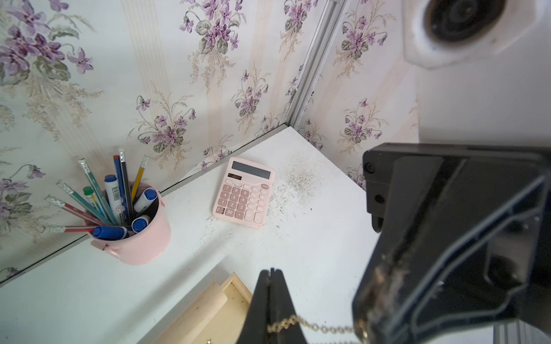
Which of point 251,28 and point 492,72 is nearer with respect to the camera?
point 492,72

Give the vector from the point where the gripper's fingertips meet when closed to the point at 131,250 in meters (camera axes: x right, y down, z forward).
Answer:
(-0.210, 0.062, 0.192)

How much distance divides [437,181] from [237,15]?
15.03 inches

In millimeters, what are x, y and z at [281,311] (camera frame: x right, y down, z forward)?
(3, 47, 68)

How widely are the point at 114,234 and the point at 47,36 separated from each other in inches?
8.83

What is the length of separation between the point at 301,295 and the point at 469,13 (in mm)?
423

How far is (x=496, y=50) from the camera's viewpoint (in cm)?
6.6

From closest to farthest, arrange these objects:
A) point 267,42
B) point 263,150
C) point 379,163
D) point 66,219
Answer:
point 379,163 → point 66,219 → point 267,42 → point 263,150

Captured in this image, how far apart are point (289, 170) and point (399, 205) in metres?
0.483

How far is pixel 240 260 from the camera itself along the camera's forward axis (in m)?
0.390

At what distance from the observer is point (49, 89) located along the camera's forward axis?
0.726 ft

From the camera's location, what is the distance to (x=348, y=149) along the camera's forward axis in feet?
2.096

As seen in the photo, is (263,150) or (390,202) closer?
(390,202)

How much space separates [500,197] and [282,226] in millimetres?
409

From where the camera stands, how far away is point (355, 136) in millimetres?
605

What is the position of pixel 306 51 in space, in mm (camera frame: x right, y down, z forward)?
(96, -309, 537)

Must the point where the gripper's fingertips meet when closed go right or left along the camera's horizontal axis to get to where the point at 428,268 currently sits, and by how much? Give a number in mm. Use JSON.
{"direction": "right", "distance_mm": 49}

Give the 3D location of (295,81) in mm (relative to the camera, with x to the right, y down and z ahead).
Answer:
(74, -256, 600)

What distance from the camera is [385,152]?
0.383 ft

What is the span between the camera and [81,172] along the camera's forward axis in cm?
29.9

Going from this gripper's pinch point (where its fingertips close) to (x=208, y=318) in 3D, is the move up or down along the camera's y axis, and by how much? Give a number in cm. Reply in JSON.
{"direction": "down", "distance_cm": 4.7}

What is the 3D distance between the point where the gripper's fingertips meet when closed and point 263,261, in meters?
0.331

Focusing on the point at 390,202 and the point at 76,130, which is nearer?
the point at 390,202

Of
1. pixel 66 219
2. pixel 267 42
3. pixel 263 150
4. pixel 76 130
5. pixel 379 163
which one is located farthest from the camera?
pixel 263 150

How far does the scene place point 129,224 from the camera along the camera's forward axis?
1.047 feet

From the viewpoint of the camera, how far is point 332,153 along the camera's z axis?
0.687 m

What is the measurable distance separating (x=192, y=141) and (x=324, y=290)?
412 millimetres
